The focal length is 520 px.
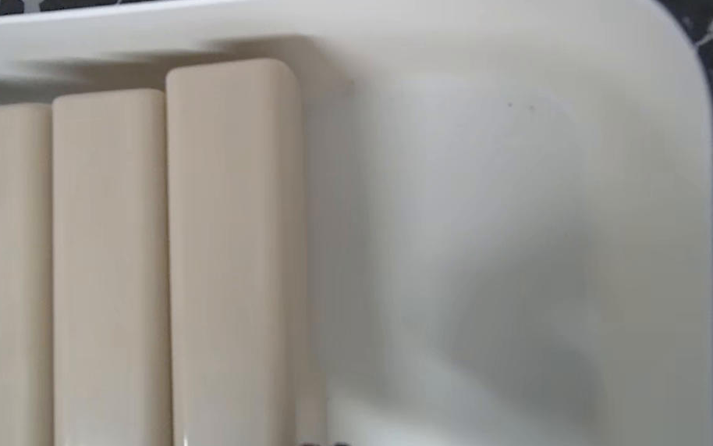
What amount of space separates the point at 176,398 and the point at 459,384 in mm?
66

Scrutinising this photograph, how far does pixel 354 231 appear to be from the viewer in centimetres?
13.8

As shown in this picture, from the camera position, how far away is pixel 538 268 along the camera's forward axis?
12.9 cm

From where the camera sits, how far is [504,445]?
13.1 cm

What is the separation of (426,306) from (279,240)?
0.154 feet

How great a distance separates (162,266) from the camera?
0.11 m

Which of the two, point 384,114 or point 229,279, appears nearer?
point 229,279

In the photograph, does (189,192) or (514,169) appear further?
(514,169)

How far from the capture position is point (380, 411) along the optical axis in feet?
0.45

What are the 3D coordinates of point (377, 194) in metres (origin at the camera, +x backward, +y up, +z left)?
(-0.137, 0.008, -0.005)

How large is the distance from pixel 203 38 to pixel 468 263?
0.08 metres

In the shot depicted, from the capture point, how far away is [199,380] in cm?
10.6

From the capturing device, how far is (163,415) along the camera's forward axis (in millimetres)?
110

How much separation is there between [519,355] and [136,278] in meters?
0.09

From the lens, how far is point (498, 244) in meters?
0.13

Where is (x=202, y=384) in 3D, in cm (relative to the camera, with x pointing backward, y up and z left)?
(-10.6, -2.9, 3.1)

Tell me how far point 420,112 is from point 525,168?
29 mm

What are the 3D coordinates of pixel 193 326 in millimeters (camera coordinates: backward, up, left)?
(-106, -19, 33)

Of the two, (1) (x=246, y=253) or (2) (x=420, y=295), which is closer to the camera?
(1) (x=246, y=253)

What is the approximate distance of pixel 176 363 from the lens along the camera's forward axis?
0.11 m

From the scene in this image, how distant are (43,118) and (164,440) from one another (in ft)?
0.23
